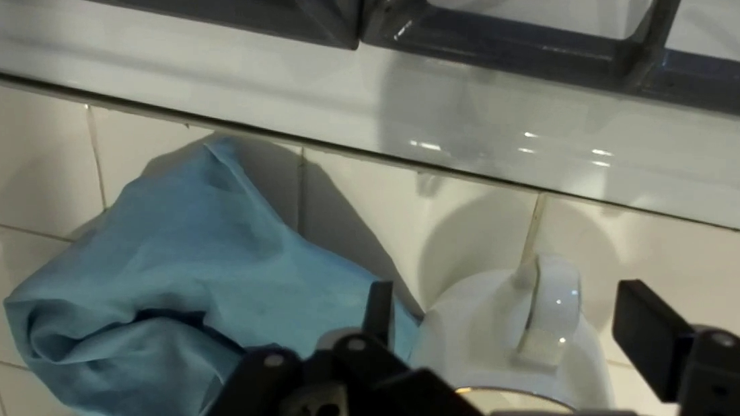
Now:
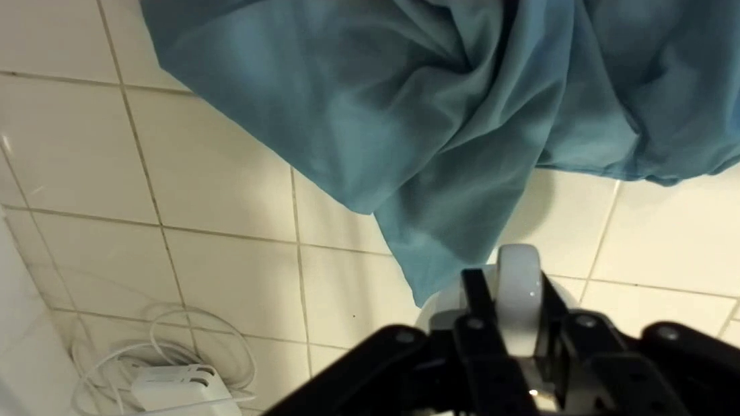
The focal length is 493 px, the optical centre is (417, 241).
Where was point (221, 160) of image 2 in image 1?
out of view
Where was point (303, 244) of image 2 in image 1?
out of view
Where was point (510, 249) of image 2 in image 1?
moved
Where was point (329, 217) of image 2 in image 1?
out of view
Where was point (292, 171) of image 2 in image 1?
out of view
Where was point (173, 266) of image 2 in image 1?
out of view
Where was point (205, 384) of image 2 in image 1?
out of view
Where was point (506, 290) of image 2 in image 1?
moved
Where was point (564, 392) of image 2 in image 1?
on the gripper
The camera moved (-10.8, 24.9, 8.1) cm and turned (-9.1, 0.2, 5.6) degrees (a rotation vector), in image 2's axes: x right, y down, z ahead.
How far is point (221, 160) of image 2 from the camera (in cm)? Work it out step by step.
Same point in image 1: out of view, so can't triangulate
Depth by eye ≈ 35.3 cm
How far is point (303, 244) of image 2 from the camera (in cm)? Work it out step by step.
Same point in image 1: out of view, so can't triangulate
Depth by eye ≈ 38.4 cm
